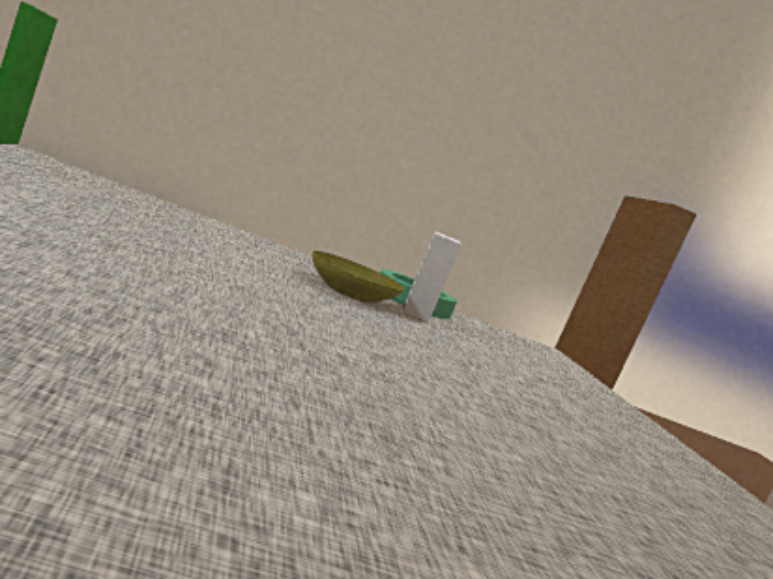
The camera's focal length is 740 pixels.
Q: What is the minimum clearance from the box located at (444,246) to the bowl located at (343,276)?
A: 1.0 centimetres.
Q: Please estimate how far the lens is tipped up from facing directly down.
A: 82 deg.
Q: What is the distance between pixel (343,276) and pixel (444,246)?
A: 12.7 centimetres.
